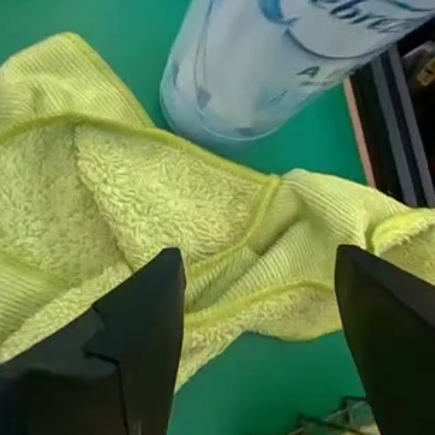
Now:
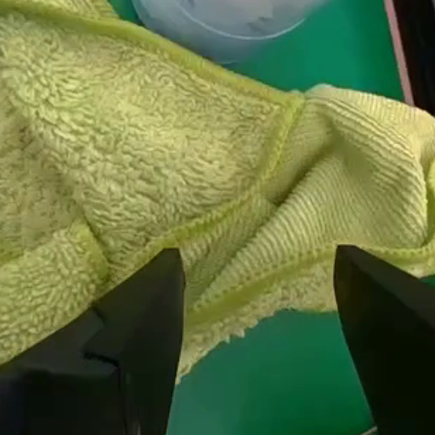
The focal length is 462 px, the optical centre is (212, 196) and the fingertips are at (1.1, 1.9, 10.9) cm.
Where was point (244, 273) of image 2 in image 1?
[234, 299]
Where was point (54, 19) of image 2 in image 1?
[112, 128]
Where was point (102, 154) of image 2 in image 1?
[139, 216]
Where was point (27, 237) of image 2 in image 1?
[84, 273]
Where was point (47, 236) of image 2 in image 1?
[98, 272]
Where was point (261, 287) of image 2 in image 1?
[245, 307]
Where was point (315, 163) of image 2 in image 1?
[289, 225]
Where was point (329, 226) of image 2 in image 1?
[297, 270]
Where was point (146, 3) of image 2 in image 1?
[172, 116]
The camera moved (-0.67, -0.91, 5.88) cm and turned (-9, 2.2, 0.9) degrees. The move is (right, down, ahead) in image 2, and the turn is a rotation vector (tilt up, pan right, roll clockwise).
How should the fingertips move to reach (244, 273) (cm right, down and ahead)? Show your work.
In image 1: (234, 299)
Lens distortion: small
With the camera's turn undone = (234, 299) rotated by (9, -2.2, -0.9) degrees = (217, 225)
Parallax in y = 225 - 273 = -48 px
Pixels from centre = 225 - 196 = 29 px
Depth = (focal length · move down - pixels from centre · move ahead) / parallax = (462 · (-0.91) - 29 · 5.88) / (-48) = (-420.42 - 170.52) / (-48) = -590.94 / (-48) = 12.3 cm
Right of the camera = (x - centre x) · depth / focal length = (244 - 212) · 12.3 / 462 = 0.9 cm
Down from the camera = (y - centre y) · depth / focal length = (273 - 196) · 12.3 / 462 = 2.1 cm
From the fingertips = (right, down, depth) - fingertips = (0.9, 2.1, 12.3) - (1.1, 1.9, 10.9) = (-0.2, 0.2, 1.4) cm
Would the fingertips close on that exact spot? maybe
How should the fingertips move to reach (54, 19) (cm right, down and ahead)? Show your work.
In image 1: (112, 128)
Lens distortion: small
With the camera's turn undone = (112, 128) rotated by (9, -2.2, -0.9) degrees = (88, 52)
Parallax in x = 88 - 54 = 34 px
Pixels from centre = 88 - 212 = -124 px
Depth = (focal length · move right - pixels from centre · move ahead) / parallax = (462 · (-0.67) - (-124) · 5.88) / 34 = (-309.54 - (-729.12)) / 34 = 419.58 / 34 = 12.3 cm
Right of the camera = (x - centre x) · depth / focal length = (54 - 212) · 12.3 / 462 = -4.2 cm
Down from the camera = (y - centre y) · depth / focal length = (19 - 196) · 12.3 / 462 = -4.7 cm
From the fingertips = (right, down, depth) - fingertips = (-4.2, -4.7, 12.3) - (1.1, 1.9, 10.9) = (-5.3, -6.6, 1.4) cm
Would the fingertips close on that exact spot? no
